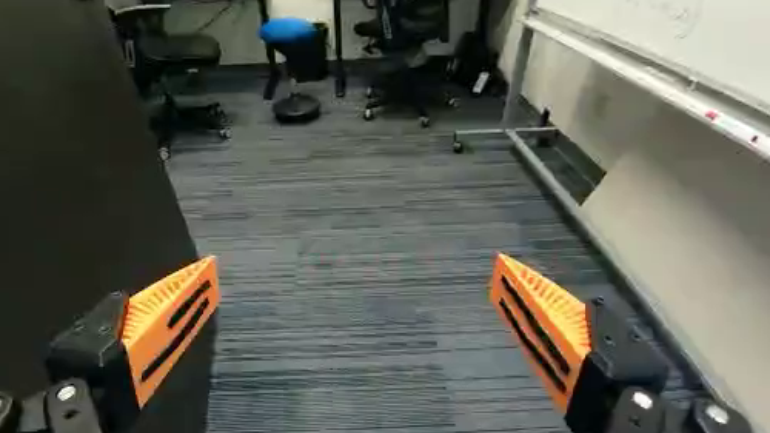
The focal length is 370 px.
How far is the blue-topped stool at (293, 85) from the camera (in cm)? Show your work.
Actual size: about 61.1 cm
Opposite edges: (293, 17), (293, 122)
Apparent size = 122 - 17 = 105 px
Depth = focal length * actual size / apparent size = 370 * 61.1 / 105 = 215.3 cm
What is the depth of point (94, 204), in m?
0.61
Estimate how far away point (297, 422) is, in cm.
92.7
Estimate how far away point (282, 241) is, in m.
1.48
